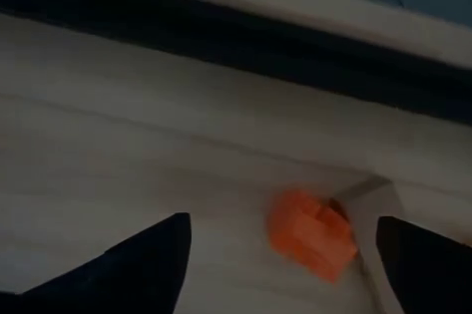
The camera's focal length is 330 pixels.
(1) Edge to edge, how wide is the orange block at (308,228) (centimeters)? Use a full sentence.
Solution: Measured across, the orange block at (308,228) comes to 2.6 cm.
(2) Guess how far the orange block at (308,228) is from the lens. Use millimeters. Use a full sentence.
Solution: Looking through the camera, the orange block at (308,228) is about 128 mm away.
